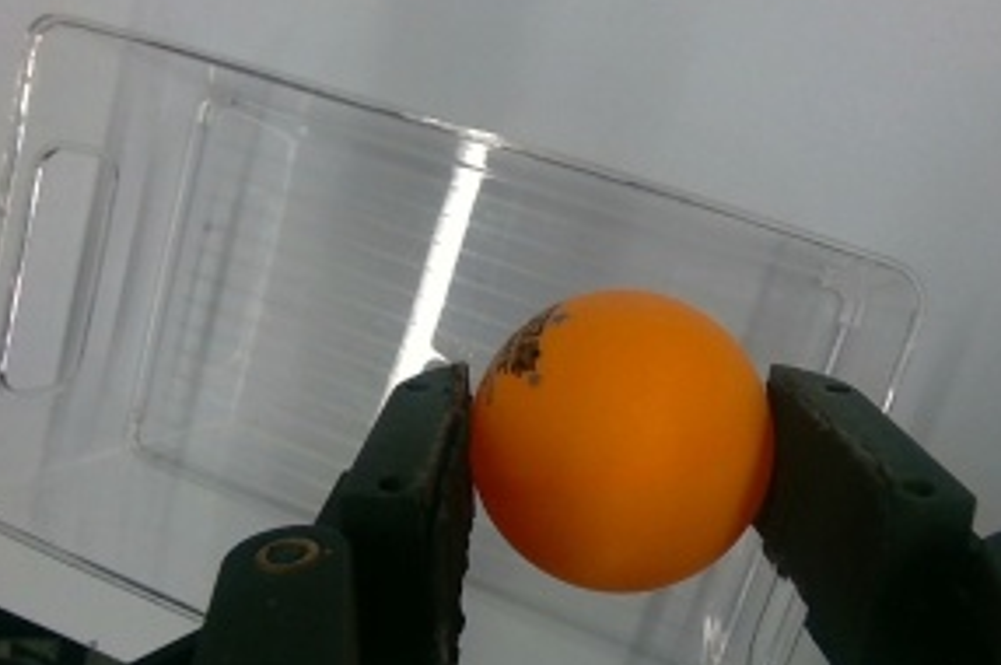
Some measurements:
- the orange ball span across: 33 millimetres
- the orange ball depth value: 75 millimetres
